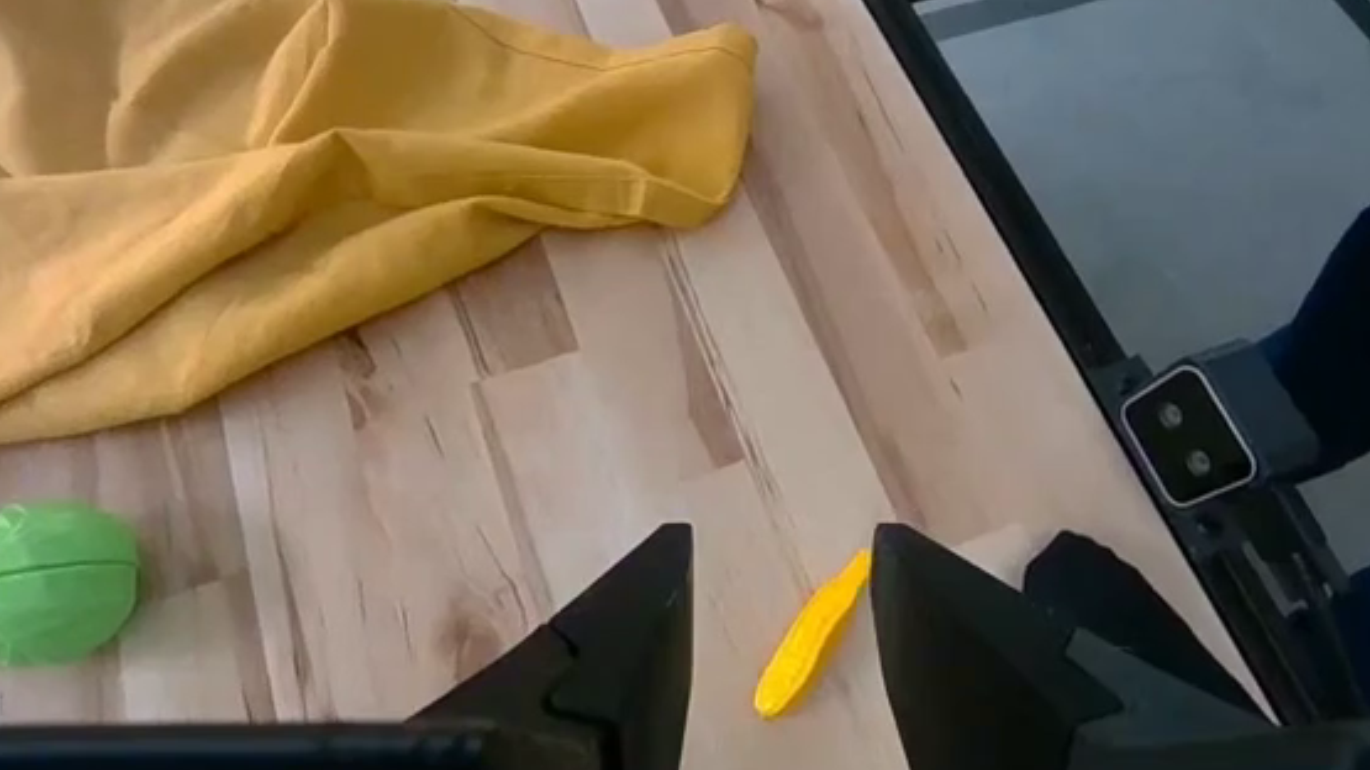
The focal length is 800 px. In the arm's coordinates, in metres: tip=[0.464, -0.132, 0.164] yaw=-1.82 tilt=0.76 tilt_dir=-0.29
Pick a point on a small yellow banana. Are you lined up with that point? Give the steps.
Small yellow banana: pixel (808, 640)
Where the gripper would land, going straight down: (738, 688)
Offset right in the image ≈ 0.022 m
Offset up in the image ≈ 0.014 m
Image right, in the arm's axes = (cos(yaw), sin(yaw)) = (cos(-1.82), sin(-1.82)) = (-0.247, -0.969)
Image up, in the arm's axes = (-sin(yaw), cos(yaw)) = (0.969, -0.247)
Move = offset right × image right + offset up × image up = 0.022 × (-0.247, -0.969) + 0.014 × (0.969, -0.247) = (0.008, -0.025) m
New position = tip + move = (0.464, -0.132) + (0.008, -0.025) = (0.472, -0.157) m
Distance to move = √(0.008² + (-0.025)²) = 0.026 m
Lined up (within 0.02 m)? 0.026 ≥ 0.02, so no
